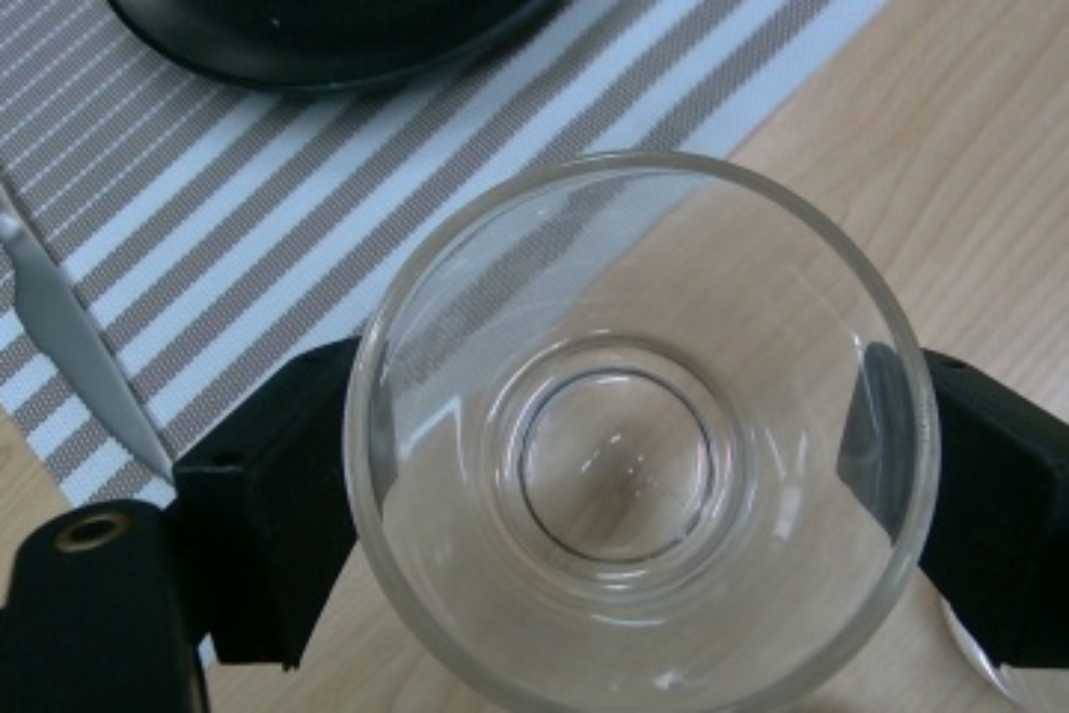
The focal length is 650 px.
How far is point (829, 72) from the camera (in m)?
0.217
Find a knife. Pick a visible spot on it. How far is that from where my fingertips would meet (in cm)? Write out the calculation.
Where the fingertips would meet: pixel (616, 399), depth ≈ 11.4 cm
Knife: pixel (48, 304), depth ≈ 22.9 cm
Ahead = object depth - fingertip depth = 22.9 - 11.4 = 11.5 cm
Right of the fingertips ≈ -19.3 cm
Down from the fingertips ≈ -2.6 cm
Distance = √(ahead² + right² + down²) = √(11.5² + (-19.3)² + (-2.6)²) = 22.6 cm
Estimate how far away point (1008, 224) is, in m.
0.199
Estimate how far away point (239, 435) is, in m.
0.072
